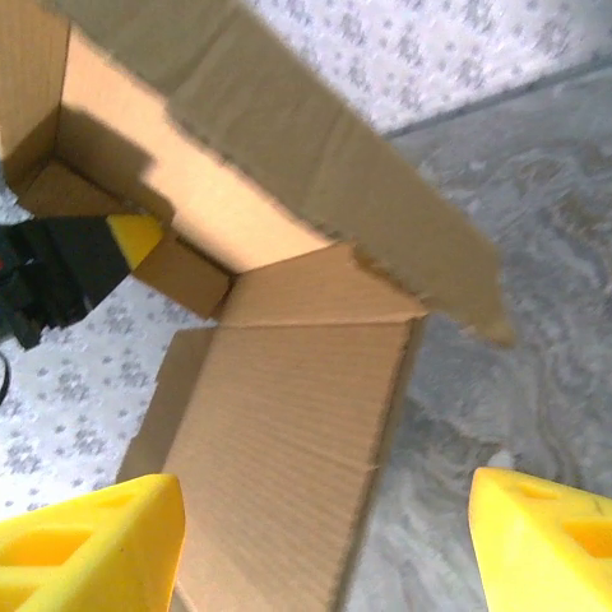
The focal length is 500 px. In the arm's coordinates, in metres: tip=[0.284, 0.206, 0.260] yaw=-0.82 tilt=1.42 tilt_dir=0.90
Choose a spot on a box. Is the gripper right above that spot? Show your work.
Box: pixel (88, 107)
Going straight down, the gripper lands: below the image
Error right in the image ≈ -0.068 m
Error up in the image ≈ 0.195 m
Image right, in the arm's axes = (cos(yaw), sin(yaw)) = (cos(-0.82), sin(-0.82)) = (0.682, -0.731)
Image up, in the arm's axes = (-sin(yaw), cos(yaw)) = (0.731, 0.682)
Move = error right × image right + error up × image up = -0.068 × (0.682, -0.731) + 0.195 × (0.731, 0.682) = (0.096, 0.183) m
New position = tip + move = (0.284, 0.206) + (0.096, 0.183) = (0.380, 0.389) m
Length of the move = √(0.096² + 0.183²) = 0.207 m
Lined up (within 0.02 m)? 0.207 ≥ 0.02, so no
